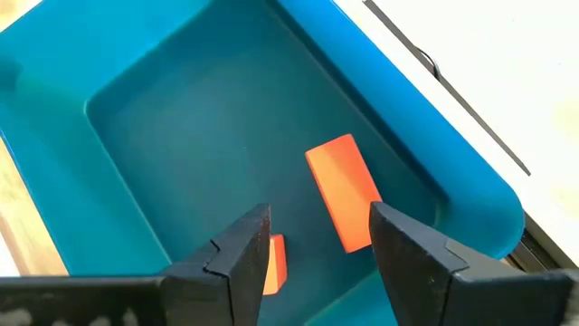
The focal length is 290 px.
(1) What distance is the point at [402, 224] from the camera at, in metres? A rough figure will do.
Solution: Estimated at 0.08 m.
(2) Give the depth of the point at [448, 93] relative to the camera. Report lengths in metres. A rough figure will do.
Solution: 0.20 m, roughly.
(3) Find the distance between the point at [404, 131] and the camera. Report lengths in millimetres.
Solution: About 174 mm.
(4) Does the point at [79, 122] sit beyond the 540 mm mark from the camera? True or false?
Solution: false
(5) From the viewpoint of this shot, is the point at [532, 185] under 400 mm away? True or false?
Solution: true
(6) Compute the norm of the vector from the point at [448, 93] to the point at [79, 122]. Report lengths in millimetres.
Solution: 267 mm
